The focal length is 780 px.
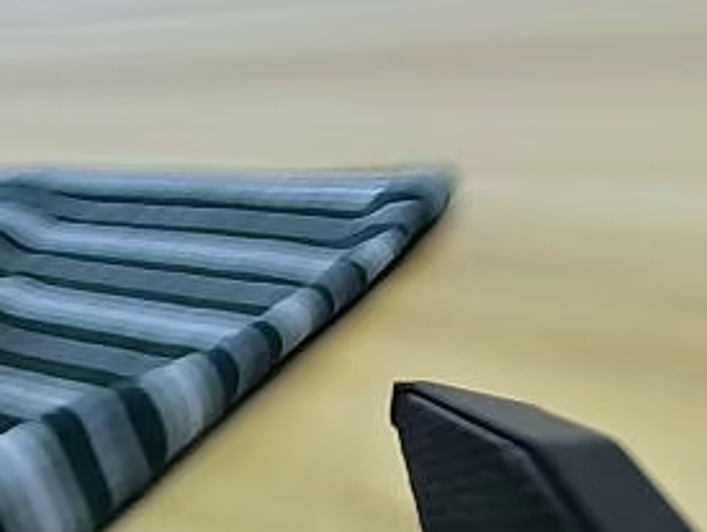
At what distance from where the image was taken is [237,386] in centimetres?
17.4

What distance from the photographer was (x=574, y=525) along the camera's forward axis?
67 mm

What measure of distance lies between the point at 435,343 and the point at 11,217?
141 millimetres

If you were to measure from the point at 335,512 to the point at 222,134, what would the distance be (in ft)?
0.60

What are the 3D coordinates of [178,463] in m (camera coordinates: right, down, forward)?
(-0.037, 0.042, 0.162)

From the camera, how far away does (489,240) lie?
0.22 m

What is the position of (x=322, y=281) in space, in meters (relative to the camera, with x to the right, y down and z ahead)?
(-0.008, 0.004, 0.198)

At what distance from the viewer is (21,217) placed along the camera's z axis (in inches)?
9.38

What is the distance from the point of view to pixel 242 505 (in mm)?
153

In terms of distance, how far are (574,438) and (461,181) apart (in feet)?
0.58

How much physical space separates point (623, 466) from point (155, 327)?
0.14 meters

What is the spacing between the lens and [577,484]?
71mm

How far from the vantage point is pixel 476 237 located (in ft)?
0.73

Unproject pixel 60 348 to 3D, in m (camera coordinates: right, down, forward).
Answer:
(-0.074, 0.021, 0.188)

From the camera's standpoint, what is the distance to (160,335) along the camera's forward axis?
0.619ft

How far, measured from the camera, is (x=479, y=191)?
0.799ft
